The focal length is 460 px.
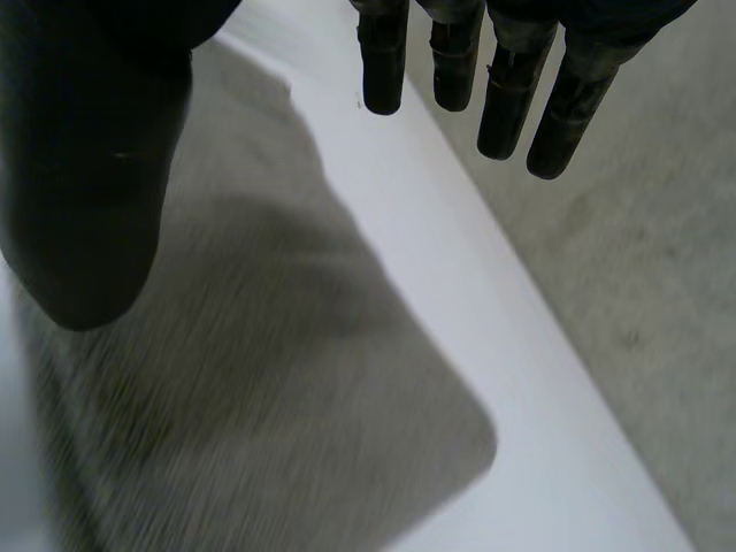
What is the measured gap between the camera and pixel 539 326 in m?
0.579

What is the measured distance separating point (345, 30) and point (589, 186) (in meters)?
0.416

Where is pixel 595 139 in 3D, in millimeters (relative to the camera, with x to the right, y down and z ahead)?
(319, -183, 620)

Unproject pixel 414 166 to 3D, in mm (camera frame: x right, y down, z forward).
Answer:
(63, -132, 566)

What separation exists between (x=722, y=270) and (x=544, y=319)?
20.9 cm

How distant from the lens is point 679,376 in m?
0.559

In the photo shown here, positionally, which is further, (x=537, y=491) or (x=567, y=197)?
(x=567, y=197)

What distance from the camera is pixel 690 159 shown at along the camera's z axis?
1.819 ft

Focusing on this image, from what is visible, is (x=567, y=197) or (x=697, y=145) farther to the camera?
(x=567, y=197)

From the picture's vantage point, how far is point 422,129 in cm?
67.7

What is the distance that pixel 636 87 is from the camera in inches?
23.25

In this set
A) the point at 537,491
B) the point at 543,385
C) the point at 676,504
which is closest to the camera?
the point at 537,491

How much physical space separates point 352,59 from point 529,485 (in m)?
0.546

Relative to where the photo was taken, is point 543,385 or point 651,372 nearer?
point 543,385

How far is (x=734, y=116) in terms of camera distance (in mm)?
530

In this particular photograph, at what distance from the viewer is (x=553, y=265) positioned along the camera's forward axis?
0.653 meters

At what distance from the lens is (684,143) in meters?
0.559

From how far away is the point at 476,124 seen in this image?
0.724 meters

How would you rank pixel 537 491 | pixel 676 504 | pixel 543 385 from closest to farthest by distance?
1. pixel 537 491
2. pixel 543 385
3. pixel 676 504

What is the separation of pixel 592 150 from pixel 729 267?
22.1 centimetres

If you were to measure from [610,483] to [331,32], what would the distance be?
63.8 cm

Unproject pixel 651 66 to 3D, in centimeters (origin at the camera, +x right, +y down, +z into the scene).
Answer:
(37.2, -26.7, 58.1)

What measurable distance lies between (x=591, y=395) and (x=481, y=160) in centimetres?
38.0
